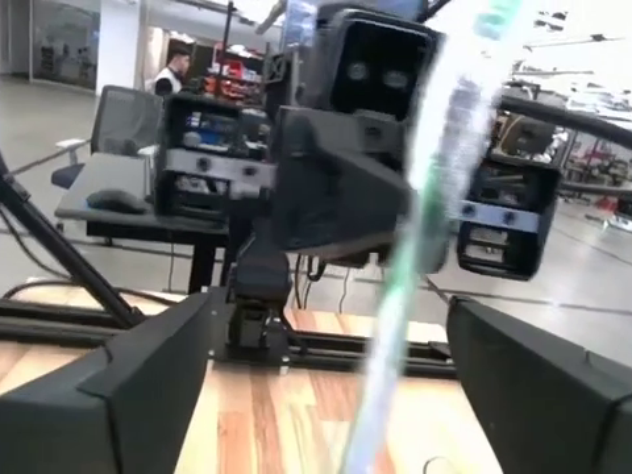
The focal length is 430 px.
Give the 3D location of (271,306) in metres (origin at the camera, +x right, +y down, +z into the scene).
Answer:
(-0.063, 0.098, 0.604)

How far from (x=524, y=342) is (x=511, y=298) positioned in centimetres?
381.5

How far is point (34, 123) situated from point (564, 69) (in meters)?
5.932

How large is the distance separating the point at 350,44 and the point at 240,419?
45.5cm

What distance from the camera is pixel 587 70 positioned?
5.021m

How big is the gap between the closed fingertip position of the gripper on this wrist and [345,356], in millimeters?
598

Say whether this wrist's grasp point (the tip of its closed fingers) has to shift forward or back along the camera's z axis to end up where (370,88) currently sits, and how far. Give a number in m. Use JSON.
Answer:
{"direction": "forward", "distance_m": 0.096}

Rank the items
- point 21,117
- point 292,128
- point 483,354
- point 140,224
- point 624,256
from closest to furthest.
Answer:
point 483,354 < point 292,128 < point 140,224 < point 21,117 < point 624,256

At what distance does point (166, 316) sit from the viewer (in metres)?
0.087

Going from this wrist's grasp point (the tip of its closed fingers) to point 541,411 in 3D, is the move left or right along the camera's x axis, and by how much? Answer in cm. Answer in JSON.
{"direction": "right", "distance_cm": 3.4}

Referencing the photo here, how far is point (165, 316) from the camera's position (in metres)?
0.087

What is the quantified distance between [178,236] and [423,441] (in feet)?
2.185

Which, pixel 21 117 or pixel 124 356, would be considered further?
pixel 21 117

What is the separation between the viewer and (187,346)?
8.5cm

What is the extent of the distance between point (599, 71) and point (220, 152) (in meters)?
6.040

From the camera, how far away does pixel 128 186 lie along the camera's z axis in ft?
3.429

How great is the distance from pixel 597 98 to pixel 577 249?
1782mm

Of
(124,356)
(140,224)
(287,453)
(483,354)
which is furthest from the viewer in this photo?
(140,224)

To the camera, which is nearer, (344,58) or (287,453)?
(344,58)

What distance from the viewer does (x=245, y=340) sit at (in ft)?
2.007

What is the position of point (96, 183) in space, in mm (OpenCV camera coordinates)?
(-540, -131, 1018)

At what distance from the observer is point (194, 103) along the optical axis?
0.587ft

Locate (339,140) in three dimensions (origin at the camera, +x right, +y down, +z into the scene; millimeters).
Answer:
(9, -38, 169)

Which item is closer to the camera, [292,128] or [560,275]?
[292,128]

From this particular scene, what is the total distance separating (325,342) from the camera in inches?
27.86

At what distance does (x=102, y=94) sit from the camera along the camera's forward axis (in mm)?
2903

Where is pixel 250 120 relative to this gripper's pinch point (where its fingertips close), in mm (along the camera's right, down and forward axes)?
(-33, -71, 80)
